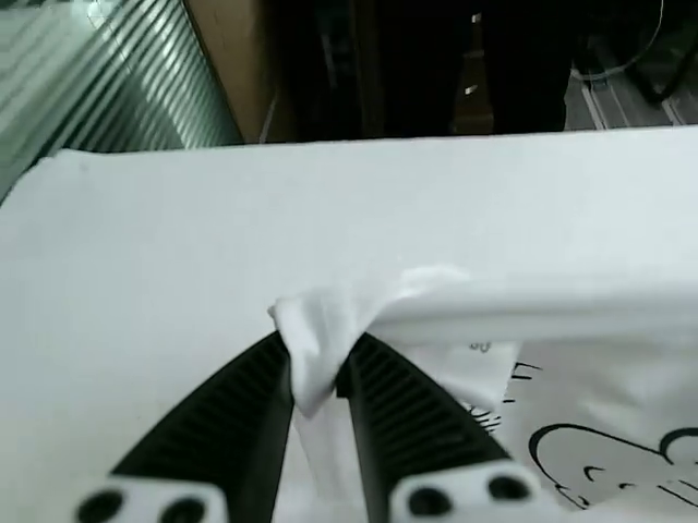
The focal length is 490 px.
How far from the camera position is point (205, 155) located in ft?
2.115

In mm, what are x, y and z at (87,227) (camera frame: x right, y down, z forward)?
(-305, -39, 580)

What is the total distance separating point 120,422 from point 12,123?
528mm

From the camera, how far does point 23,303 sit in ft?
1.679

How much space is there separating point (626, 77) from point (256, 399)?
7.092ft

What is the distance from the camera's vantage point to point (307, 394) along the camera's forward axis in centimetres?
12.2

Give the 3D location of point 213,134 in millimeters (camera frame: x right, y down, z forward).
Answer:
(-367, -343, 1341)

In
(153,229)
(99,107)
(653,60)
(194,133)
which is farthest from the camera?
(653,60)

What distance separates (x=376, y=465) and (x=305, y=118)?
7.150 ft

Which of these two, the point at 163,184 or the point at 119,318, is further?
the point at 163,184

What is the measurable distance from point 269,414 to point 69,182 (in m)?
0.656

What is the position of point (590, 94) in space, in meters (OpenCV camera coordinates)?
(0.886, -0.610, 1.811)

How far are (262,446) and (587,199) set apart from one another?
0.471 metres

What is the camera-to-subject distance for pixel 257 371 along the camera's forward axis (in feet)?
0.366

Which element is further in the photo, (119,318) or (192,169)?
(192,169)

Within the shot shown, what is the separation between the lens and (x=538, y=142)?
55.2cm

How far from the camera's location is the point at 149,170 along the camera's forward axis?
638mm

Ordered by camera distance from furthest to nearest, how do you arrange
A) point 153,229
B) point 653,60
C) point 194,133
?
point 653,60
point 194,133
point 153,229

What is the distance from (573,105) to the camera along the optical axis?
5.866 ft

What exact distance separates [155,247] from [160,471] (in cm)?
50.2

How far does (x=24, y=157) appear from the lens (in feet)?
2.351

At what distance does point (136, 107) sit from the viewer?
1000 millimetres

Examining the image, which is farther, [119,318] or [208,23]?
[208,23]
